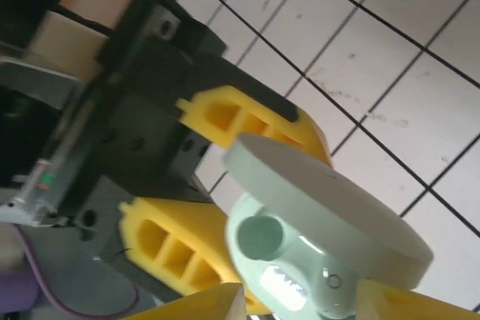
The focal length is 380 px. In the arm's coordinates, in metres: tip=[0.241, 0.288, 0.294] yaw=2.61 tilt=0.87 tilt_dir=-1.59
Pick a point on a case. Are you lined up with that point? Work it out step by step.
Case: pixel (306, 295)
Going straight down, the gripper lands at: (331, 295)
Gap right in the picture ≈ -0.010 m
Gap up in the picture ≈ -0.001 m
Picture right, in the arm's axes = (cos(yaw), sin(yaw)) = (cos(2.61), sin(2.61)) = (-0.862, 0.507)
Picture up, in the arm's axes = (-sin(yaw), cos(yaw)) = (-0.507, -0.862)
Move = gap right × picture right + gap up × picture up = -0.010 × (-0.862, 0.507) + (-0.001) × (-0.507, -0.862) = (0.009, -0.004) m
Target = tip + move = (0.241, 0.288) + (0.009, -0.004) = (0.250, 0.284) m
Distance to move = √(0.009² + (-0.004)²) = 0.010 m
Lined up (within 0.02 m)? 0.010 < 0.02, so yes
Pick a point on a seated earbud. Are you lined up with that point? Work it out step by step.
Seated earbud: pixel (336, 282)
Going straight down, the gripper lands at: (331, 295)
Gap right in the picture ≈ 0.002 m
Gap up in the picture ≈ 0.003 m
Picture right, in the arm's axes = (cos(yaw), sin(yaw)) = (cos(2.61), sin(2.61)) = (-0.862, 0.507)
Picture up, in the arm's axes = (-sin(yaw), cos(yaw)) = (-0.507, -0.862)
Move = gap right × picture right + gap up × picture up = 0.002 × (-0.862, 0.507) + 0.003 × (-0.507, -0.862) = (-0.003, -0.002) m
Target = tip + move = (0.241, 0.288) + (-0.003, -0.002) = (0.238, 0.286) m
Distance to move = √((-0.003)² + (-0.002)²) = 0.004 m
Lined up (within 0.02 m)? 0.004 < 0.02, so yes
